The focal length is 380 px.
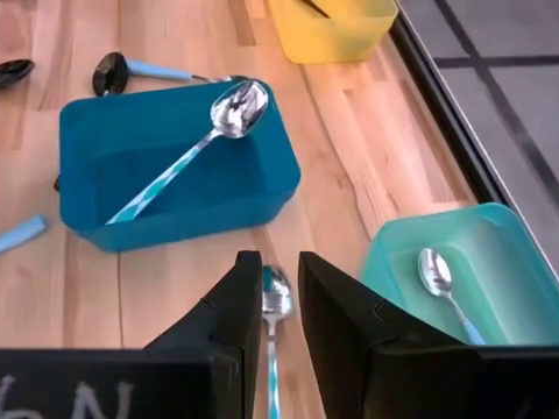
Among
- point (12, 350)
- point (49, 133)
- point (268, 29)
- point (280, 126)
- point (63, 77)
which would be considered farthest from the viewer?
point (268, 29)

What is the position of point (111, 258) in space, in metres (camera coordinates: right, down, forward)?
(-0.145, 0.043, 0.316)

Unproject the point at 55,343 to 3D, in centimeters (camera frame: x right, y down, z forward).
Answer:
(-17.3, 10.4, 27.9)

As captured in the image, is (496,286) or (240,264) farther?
(496,286)

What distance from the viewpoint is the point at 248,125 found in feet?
1.146

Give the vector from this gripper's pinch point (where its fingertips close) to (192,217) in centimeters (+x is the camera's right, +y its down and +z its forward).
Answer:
(-7.1, -1.2, 18.5)

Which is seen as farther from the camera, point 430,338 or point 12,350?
point 430,338

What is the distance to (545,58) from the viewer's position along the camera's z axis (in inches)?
77.22

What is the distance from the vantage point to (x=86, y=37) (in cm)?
43.5

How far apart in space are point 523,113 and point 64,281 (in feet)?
6.487

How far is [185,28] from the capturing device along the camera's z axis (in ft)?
1.532

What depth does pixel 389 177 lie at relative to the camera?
0.403 meters

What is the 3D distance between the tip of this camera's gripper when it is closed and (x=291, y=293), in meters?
0.225

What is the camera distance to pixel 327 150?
408mm

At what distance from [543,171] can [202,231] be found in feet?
5.616

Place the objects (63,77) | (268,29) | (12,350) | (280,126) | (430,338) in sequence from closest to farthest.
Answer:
(12,350) < (430,338) < (280,126) < (63,77) < (268,29)

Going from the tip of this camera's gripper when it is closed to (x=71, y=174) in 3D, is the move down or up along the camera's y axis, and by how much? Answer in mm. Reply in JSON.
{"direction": "up", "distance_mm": 47}

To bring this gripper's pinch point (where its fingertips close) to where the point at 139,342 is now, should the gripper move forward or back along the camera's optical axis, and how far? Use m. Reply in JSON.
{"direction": "forward", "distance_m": 0.180}

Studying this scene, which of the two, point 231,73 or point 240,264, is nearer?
point 240,264

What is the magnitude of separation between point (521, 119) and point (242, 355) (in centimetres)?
202.5

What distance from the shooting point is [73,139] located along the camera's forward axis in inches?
12.33

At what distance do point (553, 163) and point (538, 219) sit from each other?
1.022ft

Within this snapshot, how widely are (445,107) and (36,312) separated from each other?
45.8cm

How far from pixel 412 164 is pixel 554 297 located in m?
0.176

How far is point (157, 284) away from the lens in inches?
12.31

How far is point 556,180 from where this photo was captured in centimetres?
158.8

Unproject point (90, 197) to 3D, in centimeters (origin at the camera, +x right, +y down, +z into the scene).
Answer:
(-17.3, -1.1, 33.3)
